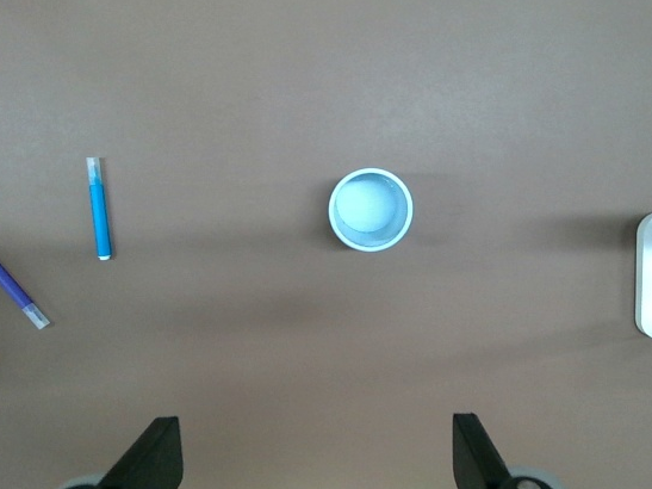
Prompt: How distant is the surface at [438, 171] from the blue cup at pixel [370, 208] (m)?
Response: 0.097

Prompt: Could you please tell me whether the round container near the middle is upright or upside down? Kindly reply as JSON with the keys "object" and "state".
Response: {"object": "round container", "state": "upright"}

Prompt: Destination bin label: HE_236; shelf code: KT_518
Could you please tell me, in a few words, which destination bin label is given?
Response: HE_236

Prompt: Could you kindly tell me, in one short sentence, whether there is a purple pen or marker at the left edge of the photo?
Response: Yes, there is a purple marker at the left edge.

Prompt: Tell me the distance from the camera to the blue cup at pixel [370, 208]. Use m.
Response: 0.584

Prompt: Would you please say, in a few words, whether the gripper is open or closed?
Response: The gripper is open.

